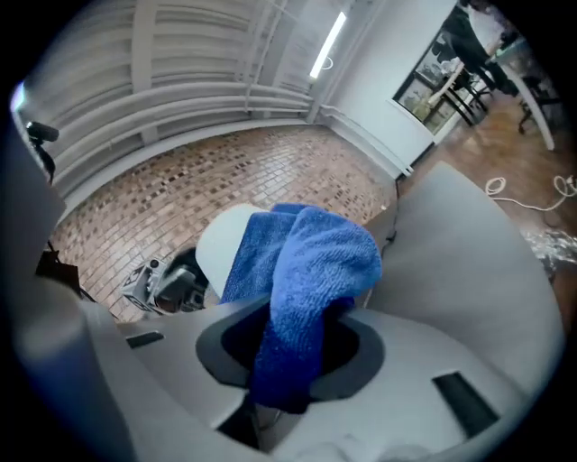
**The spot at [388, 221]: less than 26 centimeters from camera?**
no

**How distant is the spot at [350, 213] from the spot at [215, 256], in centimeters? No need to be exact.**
Roughly 131 centimeters.

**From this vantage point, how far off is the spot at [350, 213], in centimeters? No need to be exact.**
The spot at [350, 213] sits about 125 centimeters away.

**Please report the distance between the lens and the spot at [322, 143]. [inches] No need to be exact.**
Its depth is about 81 inches.

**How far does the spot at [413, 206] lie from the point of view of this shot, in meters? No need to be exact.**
The camera is 0.43 meters from the spot at [413, 206].

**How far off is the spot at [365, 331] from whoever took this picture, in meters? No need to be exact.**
I'd say 0.05 meters.

